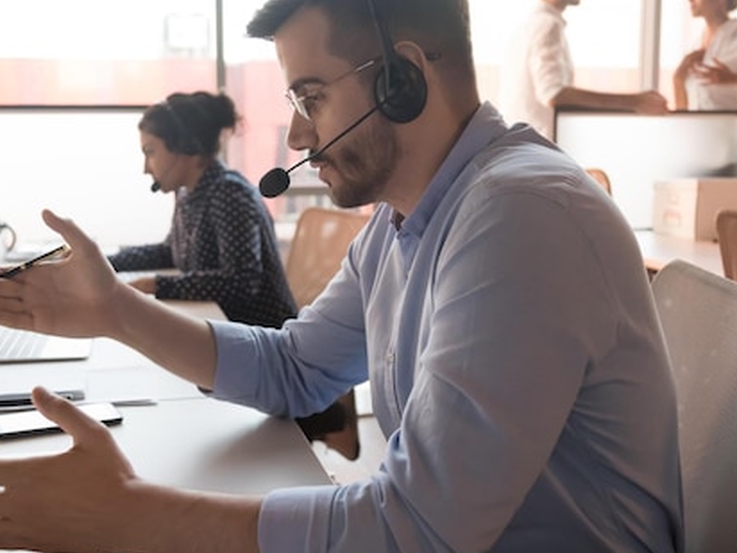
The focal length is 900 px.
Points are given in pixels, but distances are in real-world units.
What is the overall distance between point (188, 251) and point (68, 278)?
1305 millimetres

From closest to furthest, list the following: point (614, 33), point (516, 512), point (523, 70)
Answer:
point (516, 512) < point (523, 70) < point (614, 33)

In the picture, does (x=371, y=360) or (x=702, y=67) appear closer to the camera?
(x=371, y=360)

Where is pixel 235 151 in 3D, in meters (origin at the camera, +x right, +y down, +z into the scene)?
(-0.61, -0.57, 4.06)

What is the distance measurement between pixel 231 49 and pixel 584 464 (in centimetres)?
337

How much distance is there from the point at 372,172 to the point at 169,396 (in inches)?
18.8

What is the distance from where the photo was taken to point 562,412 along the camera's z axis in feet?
2.47

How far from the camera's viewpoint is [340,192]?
1.05 metres

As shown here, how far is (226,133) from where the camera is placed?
2.63m

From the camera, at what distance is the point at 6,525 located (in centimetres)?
76

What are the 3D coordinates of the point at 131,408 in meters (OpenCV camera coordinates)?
(-0.32, 0.18, 1.21)

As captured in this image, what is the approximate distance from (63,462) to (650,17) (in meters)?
4.21

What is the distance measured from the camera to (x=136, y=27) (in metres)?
3.81

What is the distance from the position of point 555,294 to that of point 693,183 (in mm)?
2517

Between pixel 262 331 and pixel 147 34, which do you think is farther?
pixel 147 34

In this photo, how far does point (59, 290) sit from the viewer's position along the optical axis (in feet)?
3.86

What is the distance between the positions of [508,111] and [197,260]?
1573 millimetres

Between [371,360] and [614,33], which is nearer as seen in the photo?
[371,360]

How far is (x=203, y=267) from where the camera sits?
238 cm

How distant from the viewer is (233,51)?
154 inches

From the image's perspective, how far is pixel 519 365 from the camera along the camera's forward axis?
2.41 feet

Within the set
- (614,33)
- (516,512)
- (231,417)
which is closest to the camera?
(516,512)

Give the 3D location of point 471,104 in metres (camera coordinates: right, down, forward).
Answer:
(0.12, -0.20, 1.04)
